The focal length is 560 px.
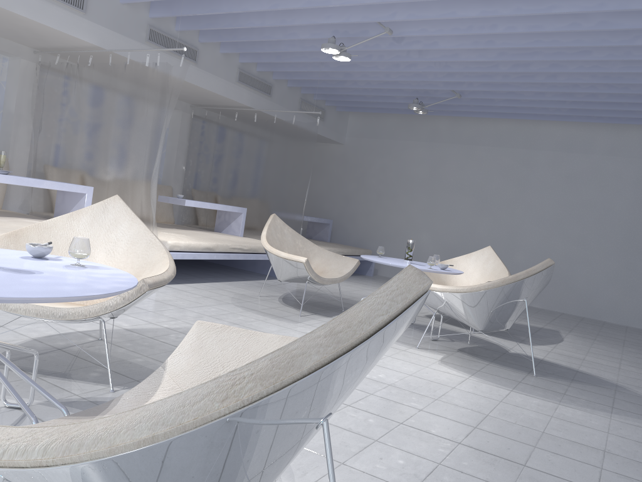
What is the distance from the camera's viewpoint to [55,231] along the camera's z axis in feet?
8.76

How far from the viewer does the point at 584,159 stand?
24.2 ft

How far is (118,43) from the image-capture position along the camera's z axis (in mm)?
5152

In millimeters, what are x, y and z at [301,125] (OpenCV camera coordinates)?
(-233, -1357, 6556)

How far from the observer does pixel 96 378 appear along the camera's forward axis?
7.63 ft

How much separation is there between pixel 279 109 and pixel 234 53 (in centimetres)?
112

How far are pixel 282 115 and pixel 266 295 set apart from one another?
3.29 m

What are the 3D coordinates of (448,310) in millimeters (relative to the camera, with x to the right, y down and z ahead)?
(849, 461, 3702)

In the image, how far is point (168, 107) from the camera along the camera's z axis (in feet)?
14.8

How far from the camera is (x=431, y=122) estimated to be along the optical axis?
8.43 meters

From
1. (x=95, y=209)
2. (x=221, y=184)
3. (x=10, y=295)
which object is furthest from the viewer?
(x=221, y=184)

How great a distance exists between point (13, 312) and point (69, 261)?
19.3 inches

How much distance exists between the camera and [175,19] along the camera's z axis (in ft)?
18.7

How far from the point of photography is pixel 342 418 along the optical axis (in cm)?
228

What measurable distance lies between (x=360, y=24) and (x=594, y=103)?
304 centimetres

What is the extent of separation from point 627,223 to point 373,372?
18.1 ft

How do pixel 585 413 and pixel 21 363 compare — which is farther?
pixel 585 413

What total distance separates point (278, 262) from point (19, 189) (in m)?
3.01

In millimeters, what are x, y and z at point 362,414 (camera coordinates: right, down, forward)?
(178, 740, 2373)

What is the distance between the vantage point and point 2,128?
217 inches

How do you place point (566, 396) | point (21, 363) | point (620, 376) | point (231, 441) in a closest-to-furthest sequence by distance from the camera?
point (231, 441)
point (21, 363)
point (566, 396)
point (620, 376)

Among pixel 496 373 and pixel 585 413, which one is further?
pixel 496 373
